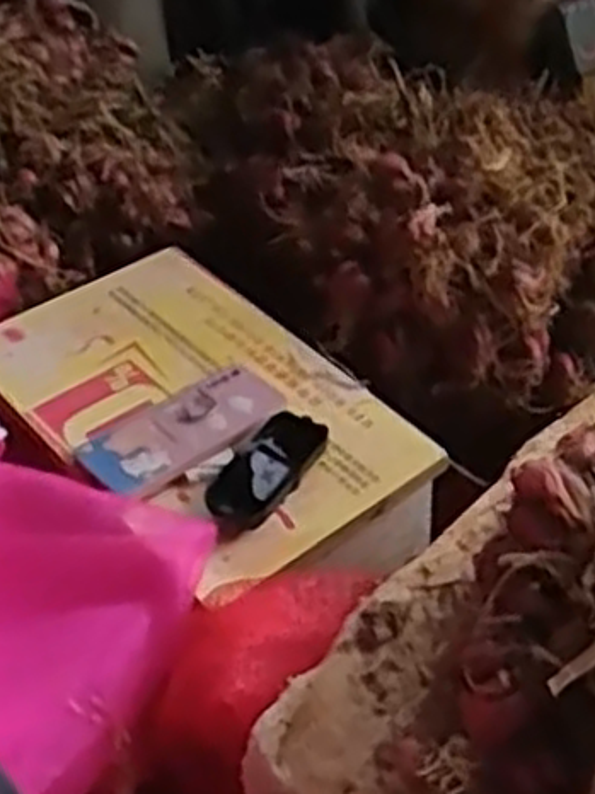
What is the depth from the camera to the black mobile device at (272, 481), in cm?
85.9
